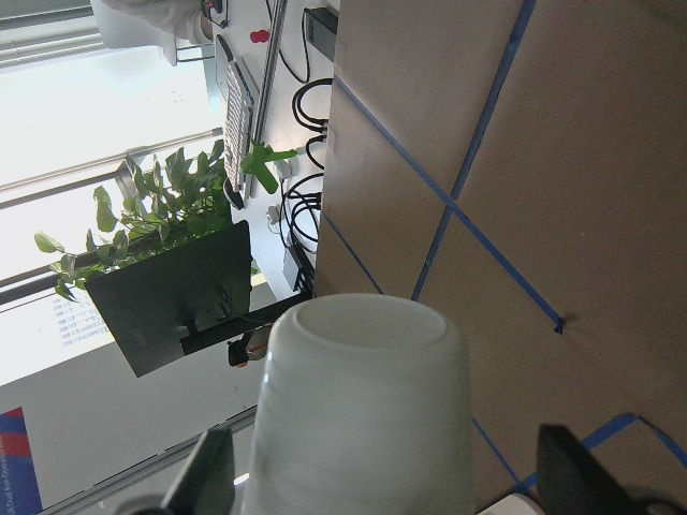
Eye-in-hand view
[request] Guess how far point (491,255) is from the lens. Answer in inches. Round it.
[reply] 19 inches
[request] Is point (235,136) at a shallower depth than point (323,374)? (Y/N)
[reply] N
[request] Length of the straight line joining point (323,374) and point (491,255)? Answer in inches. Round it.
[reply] 15 inches
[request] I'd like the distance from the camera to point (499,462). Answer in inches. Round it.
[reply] 24 inches
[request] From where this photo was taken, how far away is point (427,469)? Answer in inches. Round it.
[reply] 5 inches
